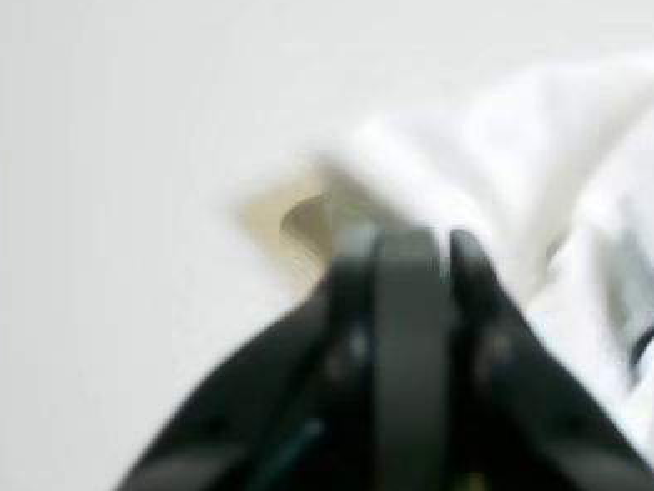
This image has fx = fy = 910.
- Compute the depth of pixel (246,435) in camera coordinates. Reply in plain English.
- Measured from the camera, pixel (246,435) is 8.5 centimeters away.
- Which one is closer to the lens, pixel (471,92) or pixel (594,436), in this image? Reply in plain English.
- When pixel (471,92) and pixel (594,436) are compared by distance to the camera, the closer is pixel (594,436).
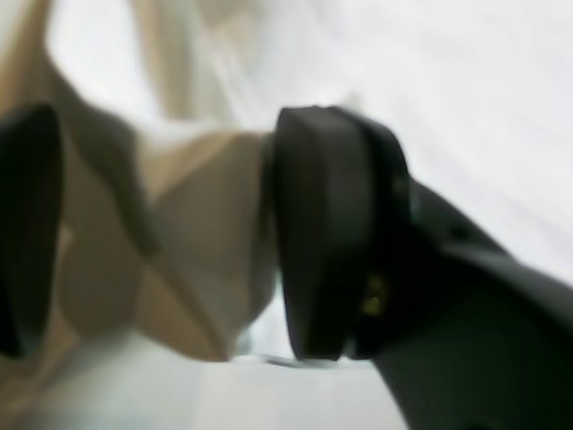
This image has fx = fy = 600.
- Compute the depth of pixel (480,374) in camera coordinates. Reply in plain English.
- Measured from the camera, pixel (480,374) is 7.9 centimeters away.
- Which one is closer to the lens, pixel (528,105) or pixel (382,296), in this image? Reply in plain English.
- When pixel (528,105) and pixel (382,296) are compared by distance to the camera, the closer is pixel (382,296).
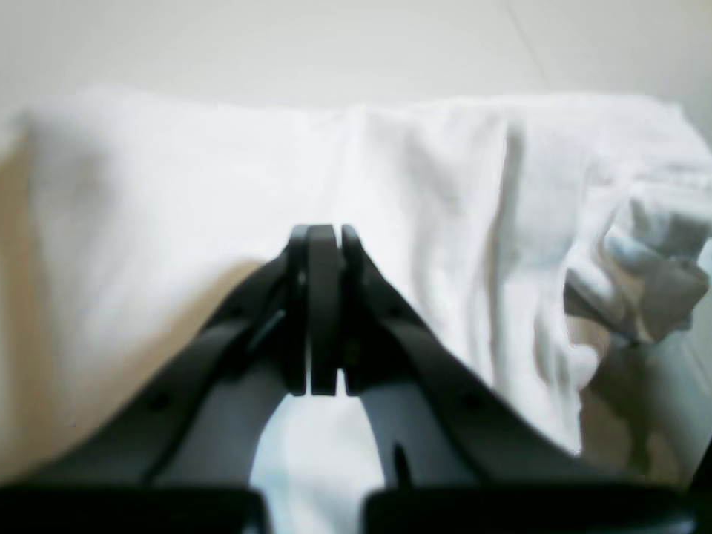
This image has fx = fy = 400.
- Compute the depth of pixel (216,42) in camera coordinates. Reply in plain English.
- Measured from the camera, pixel (216,42) is 16.7 centimeters away.
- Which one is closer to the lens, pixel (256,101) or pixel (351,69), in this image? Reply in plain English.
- When pixel (256,101) and pixel (351,69) are compared by distance to the camera, the closer is pixel (256,101).
